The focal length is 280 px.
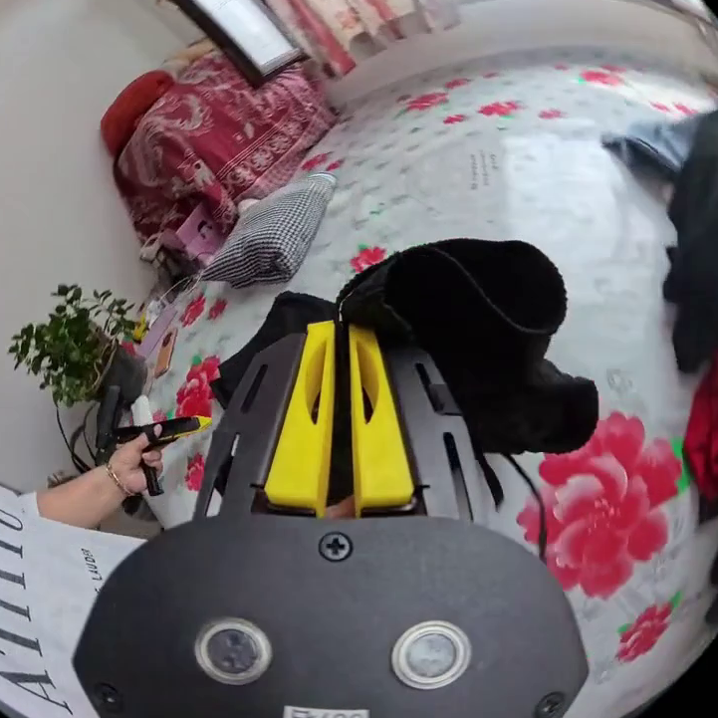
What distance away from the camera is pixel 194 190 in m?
0.835

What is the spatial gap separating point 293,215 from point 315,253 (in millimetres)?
127

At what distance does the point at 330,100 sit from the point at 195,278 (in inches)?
56.67

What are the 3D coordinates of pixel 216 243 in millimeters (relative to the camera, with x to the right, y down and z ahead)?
(-608, -493, 1027)

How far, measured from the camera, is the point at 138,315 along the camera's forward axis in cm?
107.4

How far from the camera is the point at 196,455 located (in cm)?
55.0

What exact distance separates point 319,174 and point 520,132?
2.137ft

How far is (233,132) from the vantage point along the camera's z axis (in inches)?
34.57

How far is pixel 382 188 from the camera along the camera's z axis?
710mm

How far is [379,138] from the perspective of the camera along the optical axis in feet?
2.941

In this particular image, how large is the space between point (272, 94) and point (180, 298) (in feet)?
3.831

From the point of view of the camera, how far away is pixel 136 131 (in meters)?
0.681

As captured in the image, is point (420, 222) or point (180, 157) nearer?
point (420, 222)

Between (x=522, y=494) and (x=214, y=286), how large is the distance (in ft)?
3.417

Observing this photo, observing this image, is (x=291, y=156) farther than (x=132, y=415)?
Yes

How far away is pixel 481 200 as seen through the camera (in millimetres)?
518

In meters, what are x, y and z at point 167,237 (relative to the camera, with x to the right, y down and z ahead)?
(-0.820, -0.516, 0.944)

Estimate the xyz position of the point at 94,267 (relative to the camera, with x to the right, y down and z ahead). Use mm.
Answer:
(-1299, -425, 921)

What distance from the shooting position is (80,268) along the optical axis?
2.826 feet

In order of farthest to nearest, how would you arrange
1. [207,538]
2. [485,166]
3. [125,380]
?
[125,380], [485,166], [207,538]

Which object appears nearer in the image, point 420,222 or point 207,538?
point 207,538

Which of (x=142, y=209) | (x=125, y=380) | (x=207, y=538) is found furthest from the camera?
(x=142, y=209)

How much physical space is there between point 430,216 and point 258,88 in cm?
130.9
